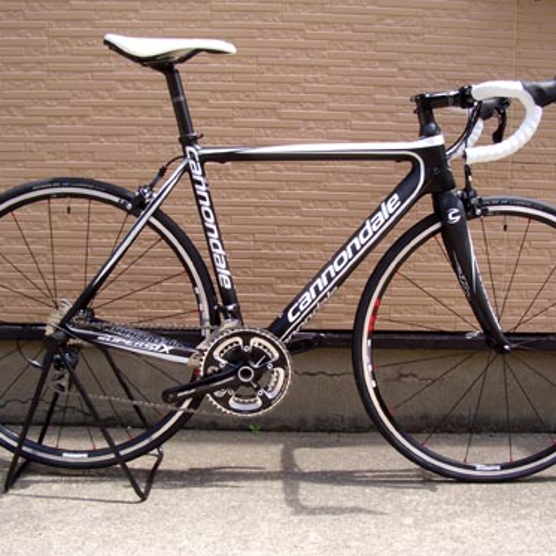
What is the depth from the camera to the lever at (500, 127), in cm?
188.1
